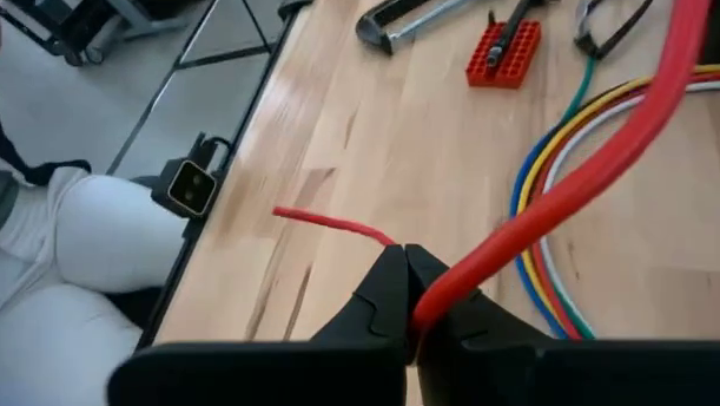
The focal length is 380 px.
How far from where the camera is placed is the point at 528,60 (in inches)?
12.18

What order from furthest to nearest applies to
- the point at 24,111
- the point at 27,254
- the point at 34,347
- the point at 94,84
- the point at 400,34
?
the point at 24,111, the point at 94,84, the point at 27,254, the point at 34,347, the point at 400,34

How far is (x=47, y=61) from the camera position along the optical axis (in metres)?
3.476

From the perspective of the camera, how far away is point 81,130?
8.411 feet

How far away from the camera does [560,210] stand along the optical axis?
6.2 cm

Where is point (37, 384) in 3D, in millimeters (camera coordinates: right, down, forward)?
(-441, 248, 526)

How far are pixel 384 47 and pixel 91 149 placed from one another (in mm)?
2617

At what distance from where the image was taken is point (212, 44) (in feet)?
7.869

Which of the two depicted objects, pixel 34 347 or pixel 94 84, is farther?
pixel 94 84

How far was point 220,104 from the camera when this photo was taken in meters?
2.006

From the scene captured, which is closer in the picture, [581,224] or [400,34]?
[581,224]

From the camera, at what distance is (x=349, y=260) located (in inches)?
11.68

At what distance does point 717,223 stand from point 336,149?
0.907 ft

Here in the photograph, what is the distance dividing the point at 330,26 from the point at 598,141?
1.126 feet

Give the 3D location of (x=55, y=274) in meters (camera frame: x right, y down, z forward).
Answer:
(-0.516, 0.121, 0.649)

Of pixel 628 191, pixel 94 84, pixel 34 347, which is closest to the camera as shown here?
pixel 628 191

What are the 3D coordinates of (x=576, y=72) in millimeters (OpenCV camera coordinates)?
(171, -102, 295)

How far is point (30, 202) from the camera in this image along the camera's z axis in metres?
0.642

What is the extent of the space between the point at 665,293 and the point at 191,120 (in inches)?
86.17

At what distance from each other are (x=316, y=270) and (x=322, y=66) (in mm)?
250

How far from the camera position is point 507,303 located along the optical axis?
0.236 m

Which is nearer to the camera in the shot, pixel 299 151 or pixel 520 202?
pixel 520 202

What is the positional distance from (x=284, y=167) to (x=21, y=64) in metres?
4.740
